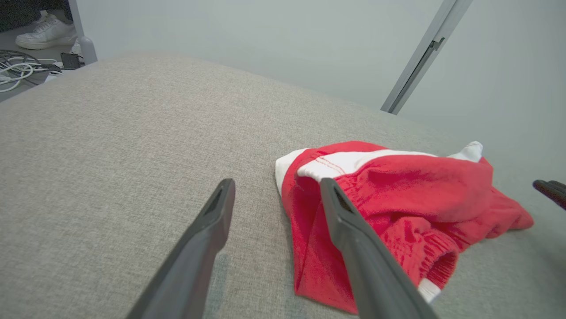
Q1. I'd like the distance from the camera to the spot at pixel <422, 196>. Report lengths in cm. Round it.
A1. Around 15 cm.

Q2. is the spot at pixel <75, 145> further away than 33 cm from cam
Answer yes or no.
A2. no

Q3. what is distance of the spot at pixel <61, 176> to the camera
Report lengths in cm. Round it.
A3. That's 16 cm.

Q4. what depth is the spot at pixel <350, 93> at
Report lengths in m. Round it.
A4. Roughly 0.69 m from the viewpoint.

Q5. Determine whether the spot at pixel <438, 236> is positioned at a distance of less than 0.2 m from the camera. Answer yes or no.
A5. yes

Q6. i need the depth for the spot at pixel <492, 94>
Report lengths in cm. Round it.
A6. Roughly 64 cm.

